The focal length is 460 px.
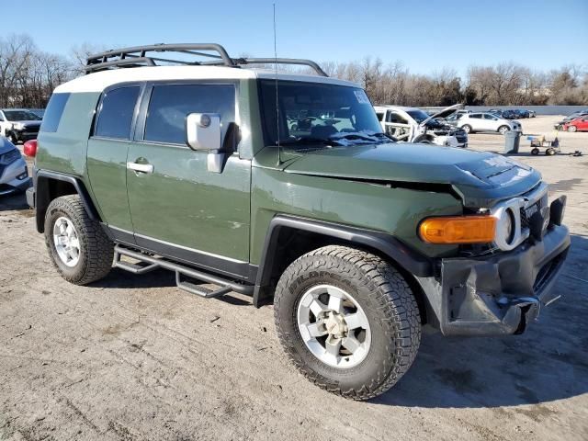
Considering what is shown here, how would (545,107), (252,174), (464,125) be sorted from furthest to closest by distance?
(545,107), (464,125), (252,174)

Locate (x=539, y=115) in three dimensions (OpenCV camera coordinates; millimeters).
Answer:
(31750, -13590, 59250)

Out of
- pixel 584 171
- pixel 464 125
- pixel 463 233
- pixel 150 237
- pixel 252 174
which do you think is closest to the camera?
pixel 463 233

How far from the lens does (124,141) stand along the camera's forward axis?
3895 mm

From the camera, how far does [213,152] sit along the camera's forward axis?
10.3 ft

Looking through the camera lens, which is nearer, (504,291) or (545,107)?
(504,291)

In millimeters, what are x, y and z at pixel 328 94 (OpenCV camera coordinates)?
(282, -1036, 3760)

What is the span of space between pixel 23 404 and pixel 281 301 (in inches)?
64.6

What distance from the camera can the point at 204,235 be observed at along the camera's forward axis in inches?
134

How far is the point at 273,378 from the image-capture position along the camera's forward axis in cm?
304

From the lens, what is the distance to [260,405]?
9.03ft

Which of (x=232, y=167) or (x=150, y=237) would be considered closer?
(x=232, y=167)

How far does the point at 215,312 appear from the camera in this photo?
158 inches

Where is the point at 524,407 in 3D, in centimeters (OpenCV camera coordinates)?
(139, 113, 276)

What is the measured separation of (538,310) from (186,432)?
2.08m

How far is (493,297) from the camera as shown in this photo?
2.56 m

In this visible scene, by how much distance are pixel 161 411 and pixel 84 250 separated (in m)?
2.17

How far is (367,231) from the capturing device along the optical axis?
260cm

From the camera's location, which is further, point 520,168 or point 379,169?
point 520,168

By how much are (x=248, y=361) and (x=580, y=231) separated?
17.9 ft

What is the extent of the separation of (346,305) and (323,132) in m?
1.36

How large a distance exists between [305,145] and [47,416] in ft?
7.62

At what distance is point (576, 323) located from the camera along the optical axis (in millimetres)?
3795
